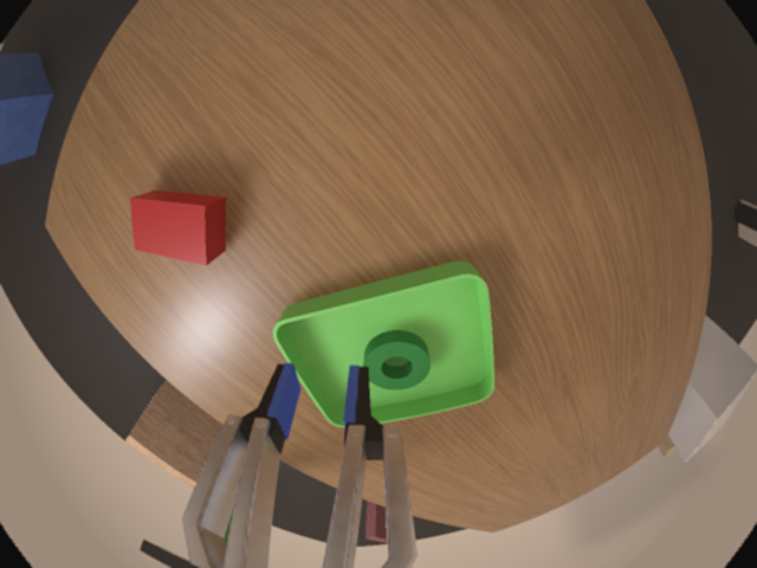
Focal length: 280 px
Q: What planar nudge makes the fingers point straight at the block, in cm? A rough figure will do. Write numbers in words.
A: Left fourteen centimetres and up seven centimetres.
Q: How much does the wrist need to advance for the fingertips to be even with the roll of tape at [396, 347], in cm? A rough figure will do. Write numbers in words.
A: Ten centimetres.
Q: How far forward of the tool tip is the block, along the tool axis, in cm? A rough figure will do. Write numbers in words.
A: Nine centimetres.
Q: To aim at the surface at [599, 249], where should the TCP go, across and up or down, in cm? A rough figure will do. Write numbers in words.
A: Right twenty-six centimetres and up four centimetres.
